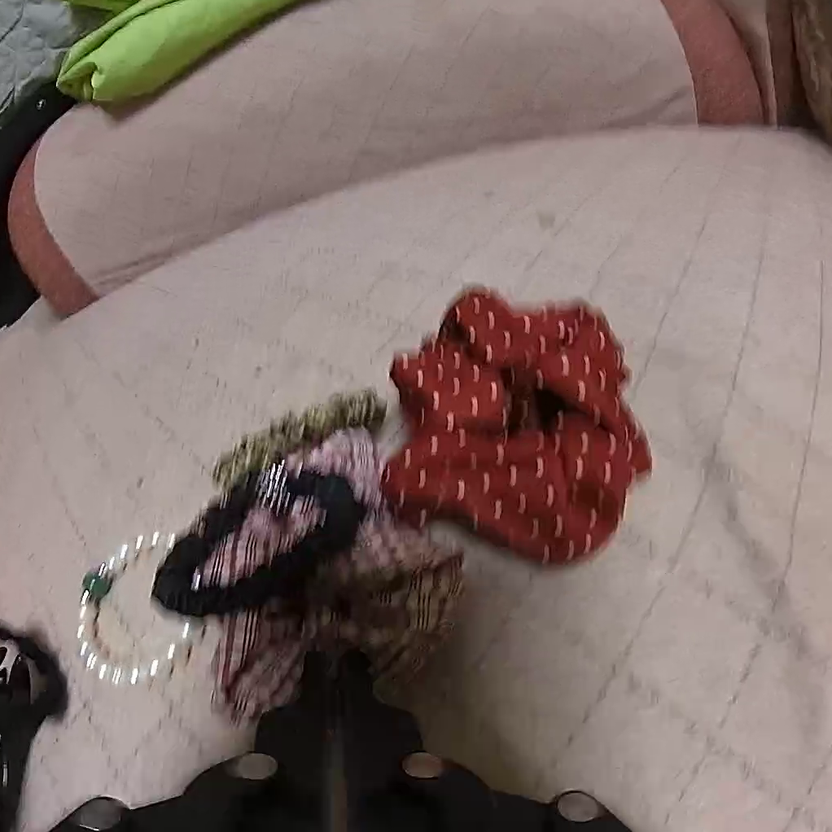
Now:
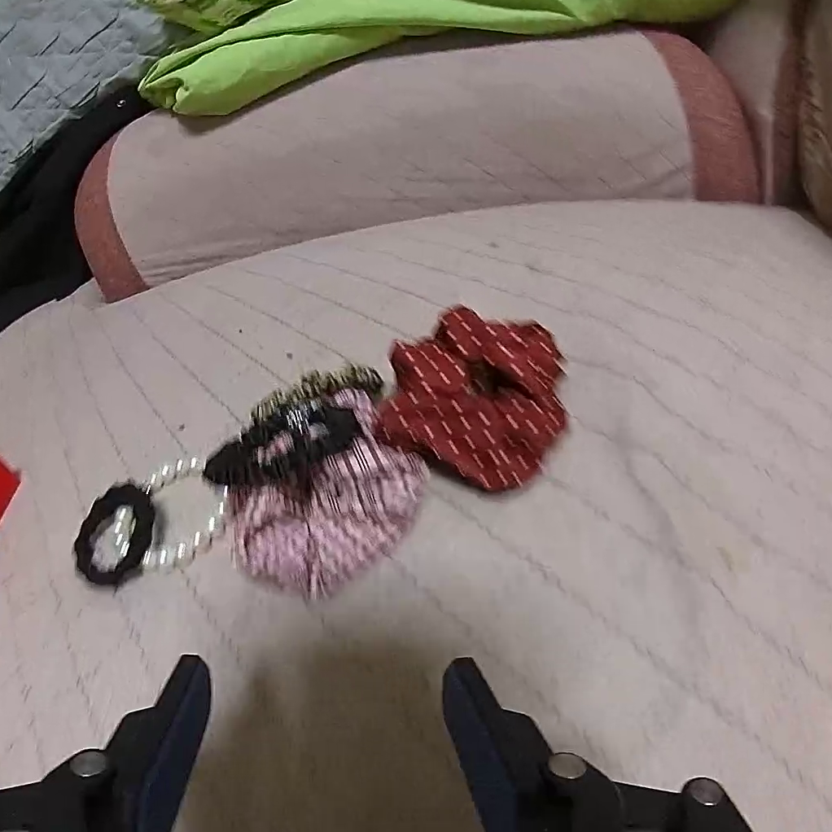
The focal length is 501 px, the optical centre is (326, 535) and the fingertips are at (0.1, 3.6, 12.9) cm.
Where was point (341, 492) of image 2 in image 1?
[347, 604]
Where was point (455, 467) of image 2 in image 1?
[503, 538]
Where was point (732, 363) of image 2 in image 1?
[808, 340]
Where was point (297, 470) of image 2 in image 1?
[278, 590]
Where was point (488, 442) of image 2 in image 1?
[549, 499]
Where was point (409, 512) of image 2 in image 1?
[446, 623]
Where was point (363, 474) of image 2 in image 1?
[374, 575]
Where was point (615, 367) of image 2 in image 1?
[681, 356]
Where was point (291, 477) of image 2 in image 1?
[271, 601]
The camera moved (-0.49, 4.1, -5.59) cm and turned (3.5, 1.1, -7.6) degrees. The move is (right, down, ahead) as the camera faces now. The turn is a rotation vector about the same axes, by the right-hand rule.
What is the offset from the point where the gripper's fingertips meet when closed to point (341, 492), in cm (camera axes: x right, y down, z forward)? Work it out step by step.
In image 1: (347, 604)
Lens distortion: small
With the camera's turn undone = (347, 604) rotated by (-3.5, -1.1, 7.6) degrees = (326, 637)
Shift in y = 637 - 492 = 145 px
Pixels from centre = 637 - 535 = 102 px
Depth = (focal length * move down - pixels from centre * move ahead) / shift = (501 * 4.1 - 102 * (-5.59)) / 145 = (2054.1 - (-570.18)) / 145 = 2624.28 / 145 = 18.1 cm
Right of the camera = (x - centre x) * depth / focal length = (341 - 326) * 18.1 / 501 = 0.5 cm
Down from the camera = (y - centre y) * depth / focal length = (492 - 535) * 18.1 / 501 = -1.6 cm
From the fingertips = (right, down, depth) - fingertips = (0.5, -1.6, 18.1) - (0.1, 3.6, 12.9) = (0.4, -5.2, 5.2) cm
Between the fingers? no
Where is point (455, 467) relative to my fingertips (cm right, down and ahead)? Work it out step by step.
In image 1: (503, 538)
Lens distortion: small
With the camera's turn undone = (503, 538) rotated by (-3.5, -1.1, 7.6) degrees = (489, 591)
Shift in y = 591 - 467 = 124 px
Pixels from centre = 591 - 535 = 56 px
Depth = (focal length * move down - pixels from centre * move ahead) / shift = (501 * 4.1 - 56 * (-5.59)) / 124 = (2054.1 - (-313.04)) / 124 = 2367.14 / 124 = 19.1 cm
Right of the camera = (x - centre x) * depth / focal length = (455 - 326) * 19.1 / 501 = 4.9 cm
Down from the camera = (y - centre y) * depth / focal length = (467 - 535) * 19.1 / 501 = -2.6 cm
From the fingertips = (right, down, depth) - fingertips = (4.9, -2.6, 19.1) - (0.1, 3.6, 12.9) = (4.8, -6.2, 6.2) cm
Between the fingers? no
